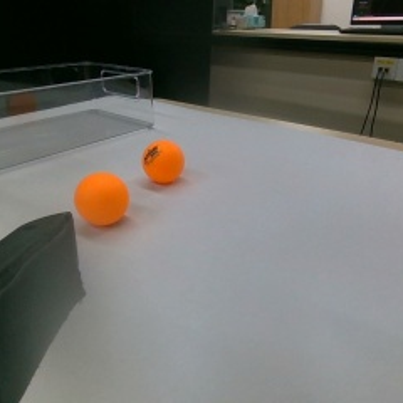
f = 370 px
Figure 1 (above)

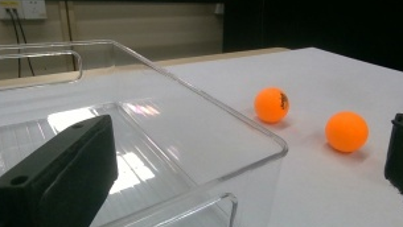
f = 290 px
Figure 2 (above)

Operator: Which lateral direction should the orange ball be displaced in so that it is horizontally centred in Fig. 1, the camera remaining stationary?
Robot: right
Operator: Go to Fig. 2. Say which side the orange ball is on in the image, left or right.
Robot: right
